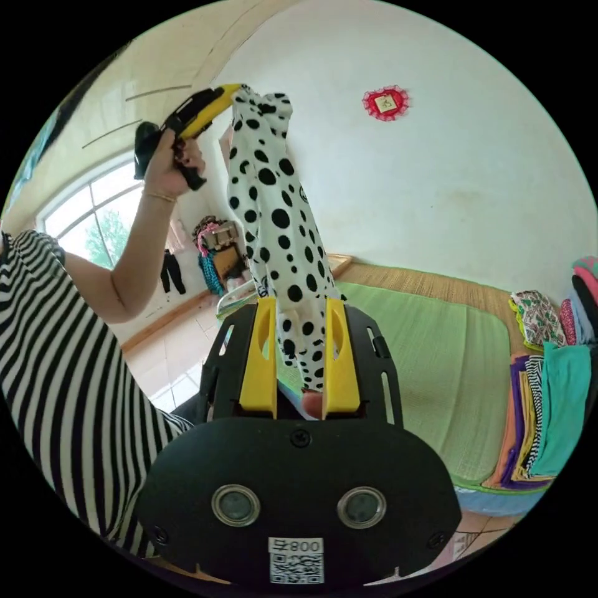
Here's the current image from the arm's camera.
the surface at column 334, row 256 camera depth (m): 1.28
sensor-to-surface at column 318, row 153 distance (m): 0.93
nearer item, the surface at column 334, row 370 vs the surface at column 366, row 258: surface at column 334, row 370
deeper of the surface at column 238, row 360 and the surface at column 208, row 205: surface at column 208, row 205
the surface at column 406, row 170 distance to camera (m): 0.66
